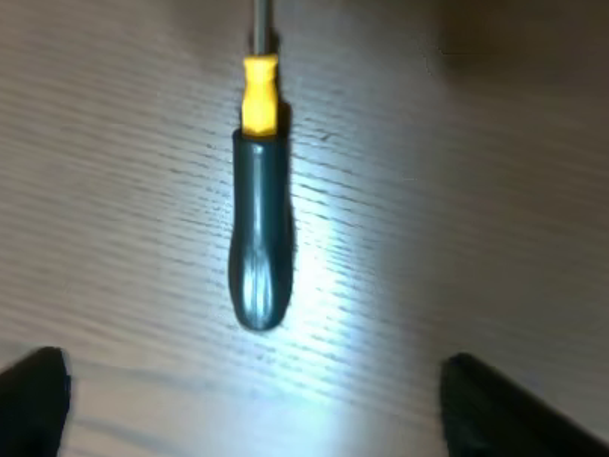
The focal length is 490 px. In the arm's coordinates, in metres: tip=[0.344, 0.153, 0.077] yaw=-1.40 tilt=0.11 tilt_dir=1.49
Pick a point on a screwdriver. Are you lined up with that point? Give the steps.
Screwdriver: at (262, 241)
Going straight down, the gripper lands at: (279, 211)
Error right in the image ≈ -0.005 m
Error up in the image ≈ -0.011 m
Image right, in the arm's axes = (cos(yaw), sin(yaw)) = (cos(-1.40), sin(-1.40)) = (0.170, -0.985)
Image up, in the arm's axes = (-sin(yaw), cos(yaw)) = (0.985, 0.170)
Move = error right × image right + error up × image up = -0.005 × (0.170, -0.985) + (-0.011) × (0.985, 0.170) = (-0.012, 0.003) m
Goal = tip + move = (0.344, 0.153) + (-0.012, 0.003) = (0.332, 0.156) m
Distance to move = √((-0.012)² + 0.003²) = 0.012 m
Lined up (within 0.02 m)? 0.012 < 0.02, so yes
